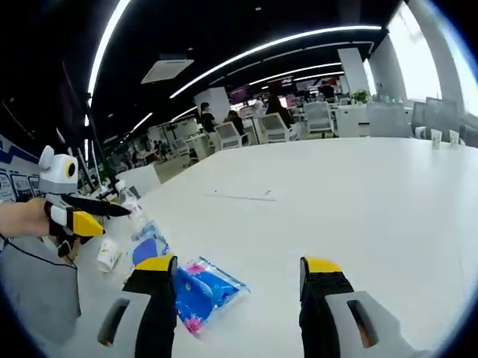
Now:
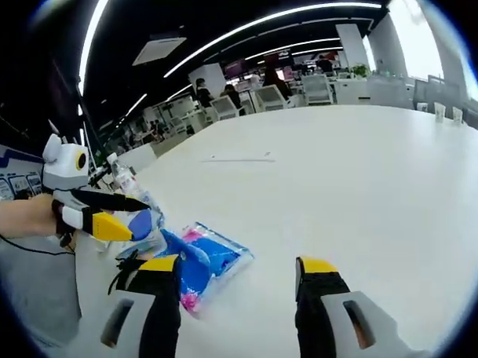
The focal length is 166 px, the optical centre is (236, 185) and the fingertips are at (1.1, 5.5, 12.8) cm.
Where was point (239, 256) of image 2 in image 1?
[237, 290]
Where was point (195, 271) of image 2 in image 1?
[199, 301]
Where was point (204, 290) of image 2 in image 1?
[207, 317]
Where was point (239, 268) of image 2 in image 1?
[237, 300]
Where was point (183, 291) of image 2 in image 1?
[188, 316]
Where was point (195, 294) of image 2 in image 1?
[198, 319]
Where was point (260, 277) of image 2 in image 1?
[255, 309]
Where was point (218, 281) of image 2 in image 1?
[219, 310]
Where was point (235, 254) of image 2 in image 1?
[234, 289]
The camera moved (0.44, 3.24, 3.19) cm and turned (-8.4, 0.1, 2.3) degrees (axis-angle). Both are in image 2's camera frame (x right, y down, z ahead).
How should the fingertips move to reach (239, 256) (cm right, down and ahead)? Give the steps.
In image 1: (237, 290)
Lens distortion: too large to triangulate
Depth ≈ 19.2 cm
Right of the camera ≈ 0.4 cm
Down from the camera ≈ 8.8 cm
Offset = (right, down, depth) - fingertips = (0.4, 8.8, 19.2) - (1.1, 5.5, 12.8) = (-0.7, 3.3, 6.4) cm
Between the fingers? no
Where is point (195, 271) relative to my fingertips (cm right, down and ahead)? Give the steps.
In image 1: (199, 301)
Lens distortion: too large to triangulate
Depth ≈ 18.3 cm
Right of the camera ≈ -5.1 cm
Down from the camera ≈ 10.7 cm
Offset = (right, down, depth) - fingertips = (-5.1, 10.7, 18.3) - (1.1, 5.5, 12.8) = (-6.2, 5.2, 5.5) cm
Between the fingers? no
